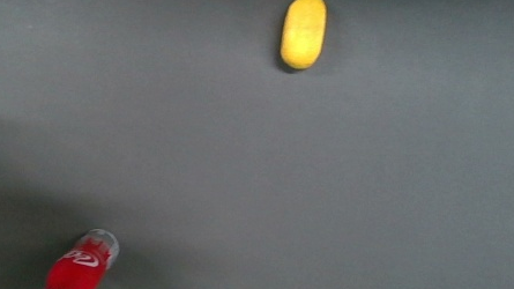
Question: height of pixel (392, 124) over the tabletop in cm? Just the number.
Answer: 0.0

